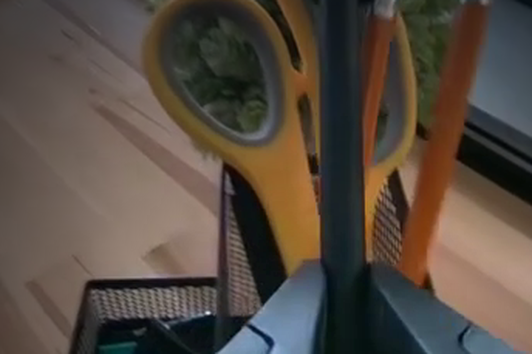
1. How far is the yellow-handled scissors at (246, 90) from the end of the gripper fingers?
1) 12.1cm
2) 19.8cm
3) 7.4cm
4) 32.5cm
1
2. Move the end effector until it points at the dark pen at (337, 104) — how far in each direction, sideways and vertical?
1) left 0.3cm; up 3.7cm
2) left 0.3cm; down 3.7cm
1
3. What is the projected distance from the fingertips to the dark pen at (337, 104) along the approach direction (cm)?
1.1cm
